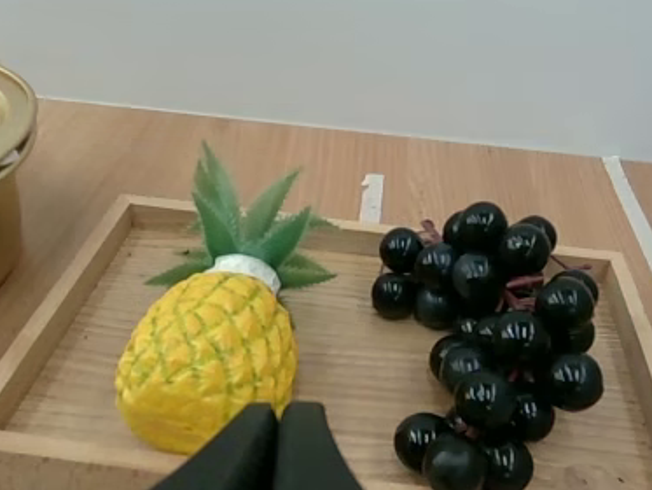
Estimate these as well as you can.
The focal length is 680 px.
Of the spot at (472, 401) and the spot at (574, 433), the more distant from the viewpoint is the spot at (574, 433).
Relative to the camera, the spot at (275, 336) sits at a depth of 9.1in.
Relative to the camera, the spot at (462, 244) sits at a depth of 11.1in.
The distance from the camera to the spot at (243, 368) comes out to 8.5in.
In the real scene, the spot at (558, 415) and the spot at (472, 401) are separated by 2.6in, point to point.
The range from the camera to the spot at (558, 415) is 10.5in.
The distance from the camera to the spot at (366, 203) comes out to 15.9in.
